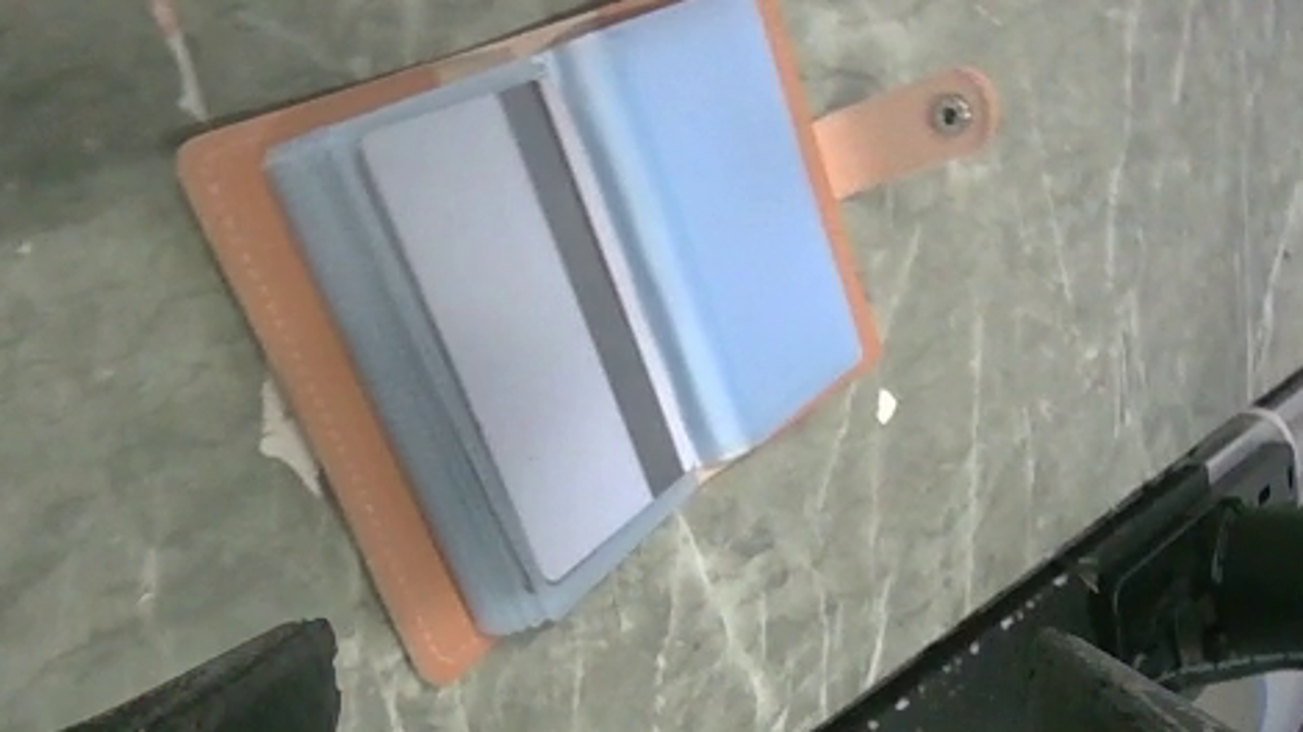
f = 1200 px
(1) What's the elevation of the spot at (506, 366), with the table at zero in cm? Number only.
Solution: 1.9
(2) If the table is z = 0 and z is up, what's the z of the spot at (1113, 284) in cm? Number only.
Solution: 0.0
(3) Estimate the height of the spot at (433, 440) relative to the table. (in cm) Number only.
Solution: 1.6
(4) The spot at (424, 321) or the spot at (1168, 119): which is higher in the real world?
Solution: spot at (424, 321)
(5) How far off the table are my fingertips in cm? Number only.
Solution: 9.2
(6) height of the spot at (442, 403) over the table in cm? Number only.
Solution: 2.0
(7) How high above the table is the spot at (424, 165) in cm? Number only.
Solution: 1.8
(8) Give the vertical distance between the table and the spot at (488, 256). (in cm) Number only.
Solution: 1.8
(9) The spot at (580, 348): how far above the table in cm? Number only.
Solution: 1.6
